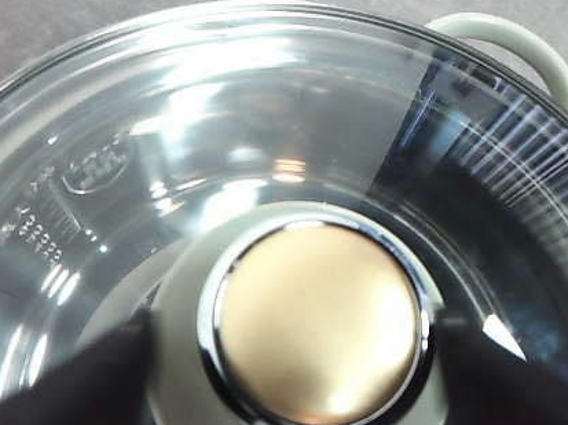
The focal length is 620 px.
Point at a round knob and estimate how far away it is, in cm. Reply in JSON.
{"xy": [318, 323], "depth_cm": 12.3}
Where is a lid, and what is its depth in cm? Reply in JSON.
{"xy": [52, 219], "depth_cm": 21.0}
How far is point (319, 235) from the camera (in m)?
0.131
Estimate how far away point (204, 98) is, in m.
0.222
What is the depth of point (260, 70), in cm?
22.2
